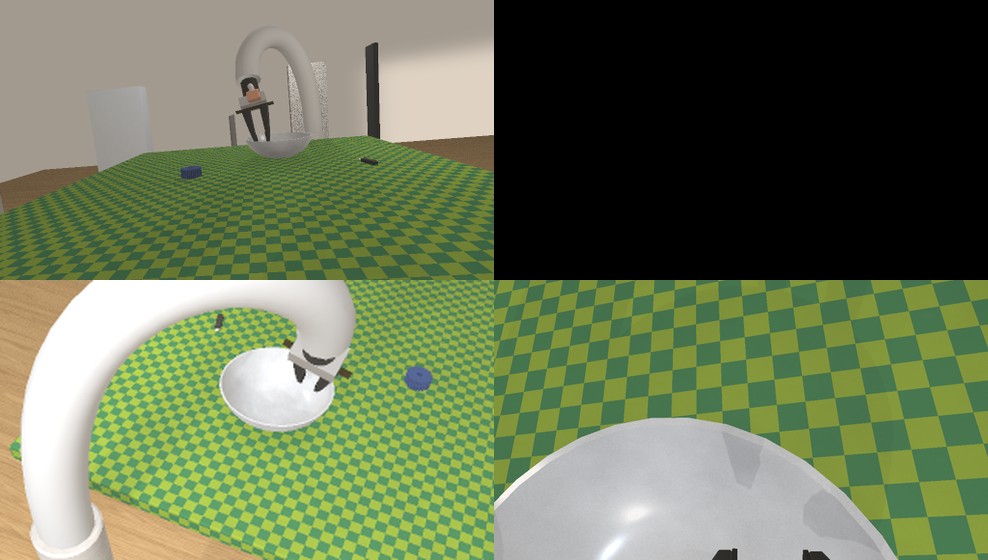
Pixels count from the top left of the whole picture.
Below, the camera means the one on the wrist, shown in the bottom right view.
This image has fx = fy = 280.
range the surface at (786, 375) to the surface at (534, 404) (mm): 168
range to the surface at (596, 546) (mm): 139
the surface at (940, 380) z-depth (mm): 147
estimated depth of the surface at (663, 505) (mm): 140
